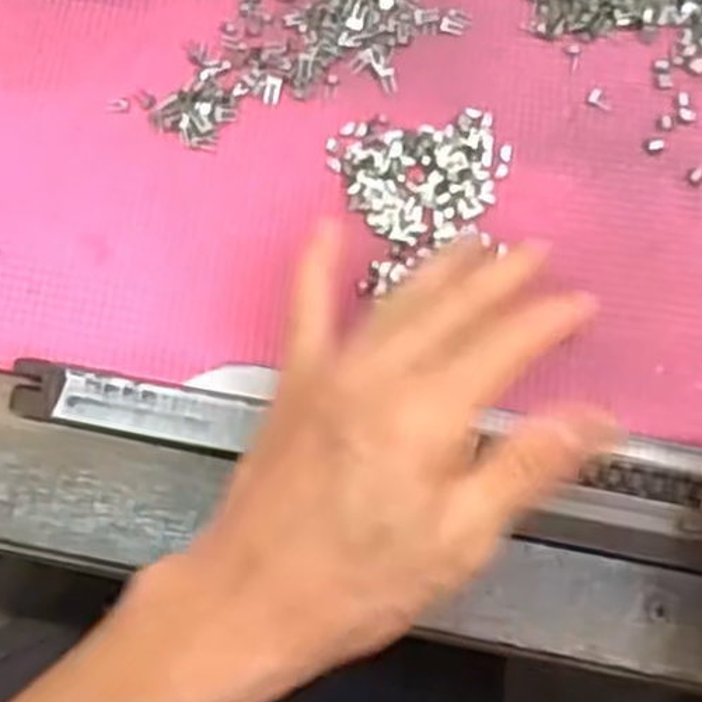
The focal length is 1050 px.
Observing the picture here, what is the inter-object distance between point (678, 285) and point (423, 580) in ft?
0.554

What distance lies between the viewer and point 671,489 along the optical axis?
374mm

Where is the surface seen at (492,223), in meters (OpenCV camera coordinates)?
(0.054, -0.050, 0.405)

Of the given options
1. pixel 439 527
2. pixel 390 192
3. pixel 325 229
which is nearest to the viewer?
pixel 439 527

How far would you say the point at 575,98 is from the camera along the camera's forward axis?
422 mm

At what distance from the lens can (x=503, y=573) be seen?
1.274 feet

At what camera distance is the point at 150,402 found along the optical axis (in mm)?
379

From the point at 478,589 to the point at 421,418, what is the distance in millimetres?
107

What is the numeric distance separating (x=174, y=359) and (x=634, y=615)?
0.611 ft

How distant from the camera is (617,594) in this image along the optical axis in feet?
1.269

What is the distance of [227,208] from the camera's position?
405 mm

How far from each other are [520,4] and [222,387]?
20.3 cm

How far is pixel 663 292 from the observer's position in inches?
15.85

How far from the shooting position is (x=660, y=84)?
1.388 feet

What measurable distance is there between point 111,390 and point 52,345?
0.098 ft

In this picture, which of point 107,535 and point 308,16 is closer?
point 107,535

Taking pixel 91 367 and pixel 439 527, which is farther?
pixel 91 367

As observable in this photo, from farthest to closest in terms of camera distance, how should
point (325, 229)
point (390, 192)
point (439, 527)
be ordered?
point (390, 192), point (325, 229), point (439, 527)

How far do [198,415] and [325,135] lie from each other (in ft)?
0.403

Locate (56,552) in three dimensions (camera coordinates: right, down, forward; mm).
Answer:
(-106, 72, 385)

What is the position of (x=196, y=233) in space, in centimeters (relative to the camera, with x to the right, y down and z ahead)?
(-6.0, -4.6, 40.3)

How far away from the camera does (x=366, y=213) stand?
40.5 cm
